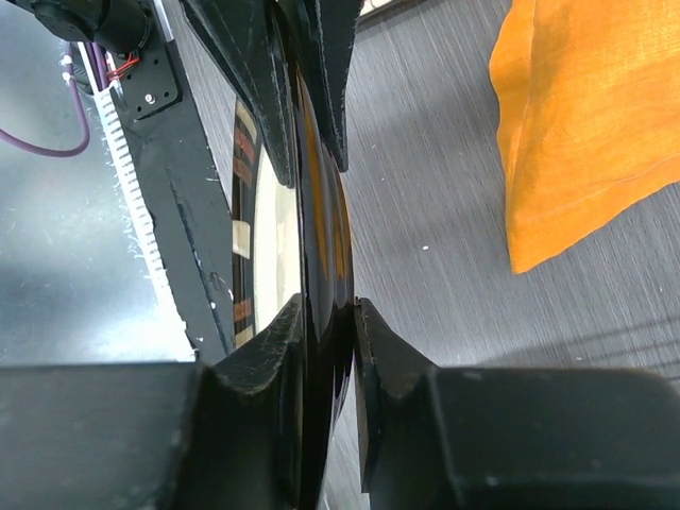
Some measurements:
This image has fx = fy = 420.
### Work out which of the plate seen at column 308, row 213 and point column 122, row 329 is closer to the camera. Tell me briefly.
The plate seen at column 308, row 213 is closest.

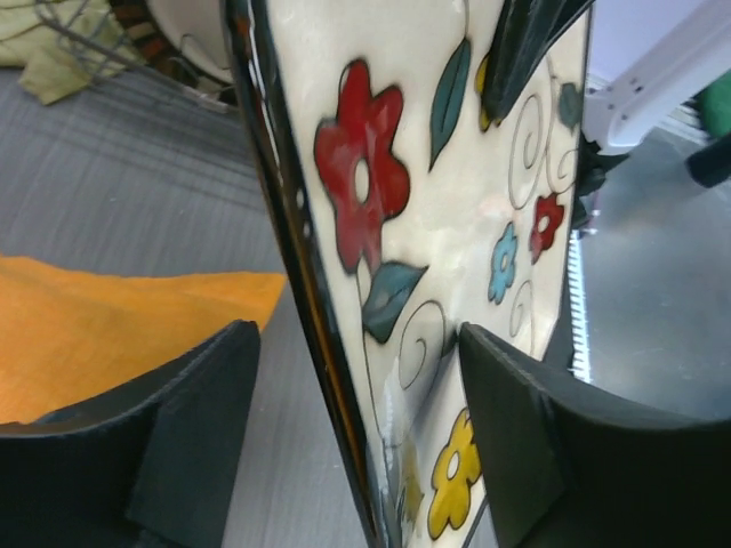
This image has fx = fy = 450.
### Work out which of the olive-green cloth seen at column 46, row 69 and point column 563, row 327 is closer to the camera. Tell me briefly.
The olive-green cloth seen at column 46, row 69 is closest.

